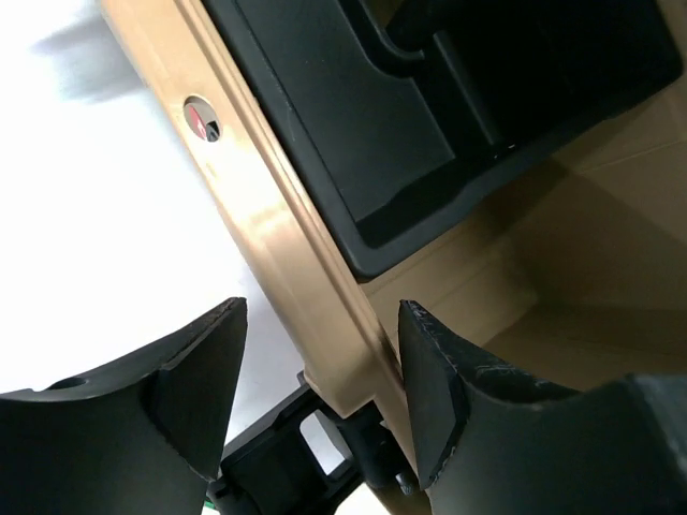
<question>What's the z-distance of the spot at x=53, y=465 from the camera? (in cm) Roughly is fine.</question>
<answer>about 5 cm</answer>
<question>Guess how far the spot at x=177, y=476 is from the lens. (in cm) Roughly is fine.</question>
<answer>about 9 cm</answer>
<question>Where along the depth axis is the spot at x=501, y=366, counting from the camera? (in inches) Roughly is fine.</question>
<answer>about 3 in</answer>
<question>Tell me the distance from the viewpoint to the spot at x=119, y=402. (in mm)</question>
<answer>about 64 mm</answer>
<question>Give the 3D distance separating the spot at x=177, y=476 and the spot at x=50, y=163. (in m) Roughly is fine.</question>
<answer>about 0.25 m</answer>
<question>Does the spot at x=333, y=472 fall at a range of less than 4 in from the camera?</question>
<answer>no</answer>
